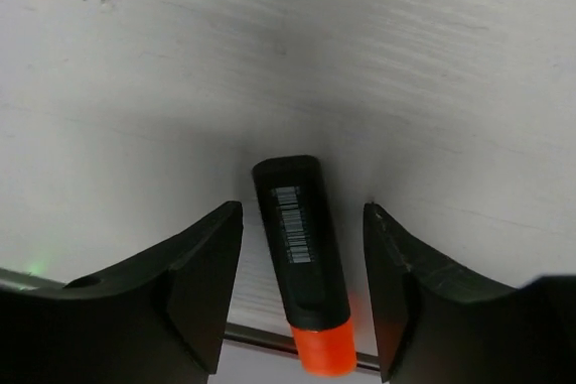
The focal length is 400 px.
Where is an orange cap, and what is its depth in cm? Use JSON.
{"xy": [325, 351], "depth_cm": 16.4}
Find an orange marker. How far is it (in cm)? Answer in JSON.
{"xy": [289, 184], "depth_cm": 13.5}
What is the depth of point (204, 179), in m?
0.148
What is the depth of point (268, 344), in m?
0.192
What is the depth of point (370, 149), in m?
0.136
